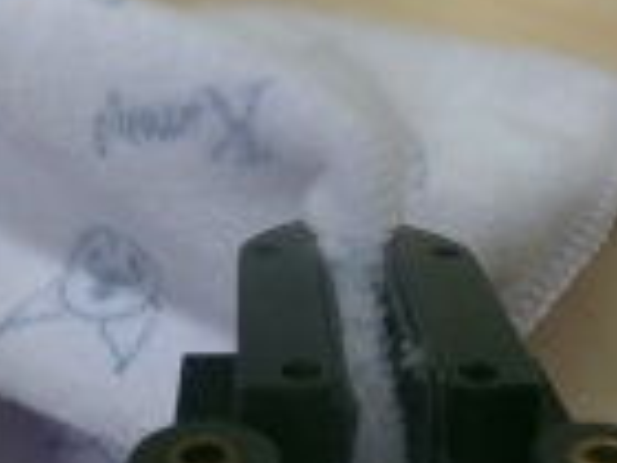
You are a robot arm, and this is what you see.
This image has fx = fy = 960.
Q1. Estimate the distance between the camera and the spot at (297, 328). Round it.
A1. The estimated depth of the spot at (297, 328) from the camera is 0.09 meters.

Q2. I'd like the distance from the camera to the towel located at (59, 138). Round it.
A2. The towel located at (59, 138) sits 0.18 meters from the camera.

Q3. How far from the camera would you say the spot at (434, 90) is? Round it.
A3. From where the picture was taken, the spot at (434, 90) is about 0.21 meters away.

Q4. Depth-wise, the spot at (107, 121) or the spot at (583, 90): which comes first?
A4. Of the spot at (107, 121) and the spot at (583, 90), nearest the camera position is the spot at (107, 121).

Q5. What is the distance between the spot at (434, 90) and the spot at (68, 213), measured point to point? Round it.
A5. The distance from the spot at (434, 90) to the spot at (68, 213) is 0.08 meters.

